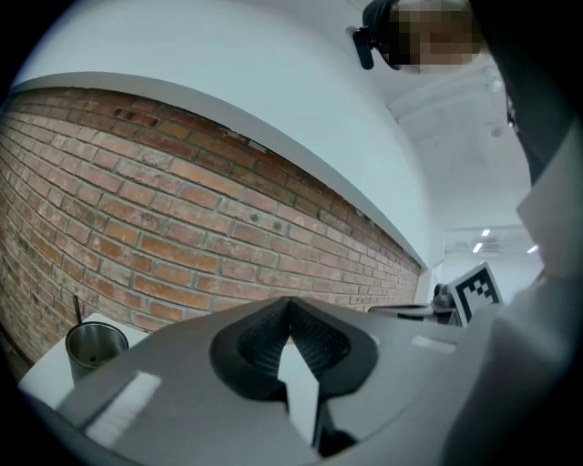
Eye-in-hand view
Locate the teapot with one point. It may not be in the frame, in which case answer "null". null
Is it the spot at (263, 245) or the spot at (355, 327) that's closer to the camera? The spot at (355, 327), it seems.
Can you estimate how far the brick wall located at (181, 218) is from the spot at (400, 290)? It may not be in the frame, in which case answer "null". Close to 1764 millimetres.
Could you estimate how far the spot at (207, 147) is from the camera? That's 352 millimetres.
